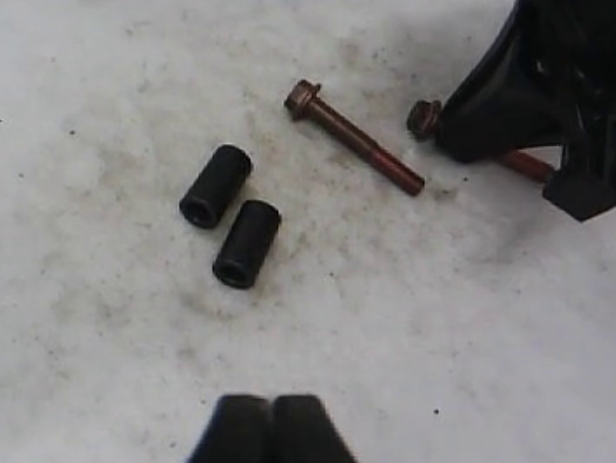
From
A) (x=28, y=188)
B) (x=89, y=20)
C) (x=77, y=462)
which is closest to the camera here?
(x=77, y=462)

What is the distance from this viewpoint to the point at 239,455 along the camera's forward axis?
0.318ft

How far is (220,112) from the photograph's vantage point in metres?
0.382

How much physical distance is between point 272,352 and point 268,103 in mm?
124

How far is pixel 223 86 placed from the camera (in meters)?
0.391

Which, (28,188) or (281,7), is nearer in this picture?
(28,188)

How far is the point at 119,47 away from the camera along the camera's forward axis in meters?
0.383

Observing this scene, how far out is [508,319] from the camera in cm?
37.3

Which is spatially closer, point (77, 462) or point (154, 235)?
point (77, 462)

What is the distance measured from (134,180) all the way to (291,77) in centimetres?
10.0

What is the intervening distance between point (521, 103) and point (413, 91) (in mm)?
83

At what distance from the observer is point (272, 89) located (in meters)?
0.399

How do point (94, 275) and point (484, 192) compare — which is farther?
point (484, 192)

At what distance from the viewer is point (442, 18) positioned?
1.520 feet

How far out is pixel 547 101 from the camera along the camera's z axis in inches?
13.70

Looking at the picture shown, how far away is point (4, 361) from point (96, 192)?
79 millimetres

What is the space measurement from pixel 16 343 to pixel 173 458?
68 millimetres

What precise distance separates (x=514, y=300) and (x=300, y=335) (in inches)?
4.00

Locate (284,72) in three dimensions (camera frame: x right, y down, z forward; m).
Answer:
(-0.011, -0.076, 0.408)

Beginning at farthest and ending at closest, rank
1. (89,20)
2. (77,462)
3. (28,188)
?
(89,20) → (28,188) → (77,462)

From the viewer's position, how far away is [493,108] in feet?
1.197

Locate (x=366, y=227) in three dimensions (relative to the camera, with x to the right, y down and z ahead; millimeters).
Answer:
(25, -2, 375)

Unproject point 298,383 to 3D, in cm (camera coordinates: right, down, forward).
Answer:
(-0.4, 5.8, 32.6)
